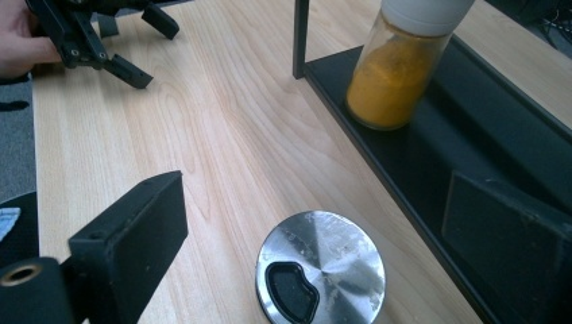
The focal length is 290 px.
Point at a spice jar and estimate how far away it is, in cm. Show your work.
Pixel: (412, 61)
Edge pixels: (370, 36), (433, 70)
Apparent span = sqrt((433 - 370)**2 + (70 - 36)**2) = 72 px
Actual span ~ 6.1 cm
Depth = focal length * actual span / apparent span = 290 * 6.1 / 72 = 24.6 cm
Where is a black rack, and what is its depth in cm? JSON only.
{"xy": [478, 145], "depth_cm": 28.7}
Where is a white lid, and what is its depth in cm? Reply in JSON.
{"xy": [428, 24], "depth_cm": 21.3}
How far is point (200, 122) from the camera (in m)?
0.292
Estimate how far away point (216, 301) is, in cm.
20.6
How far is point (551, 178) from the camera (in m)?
0.269
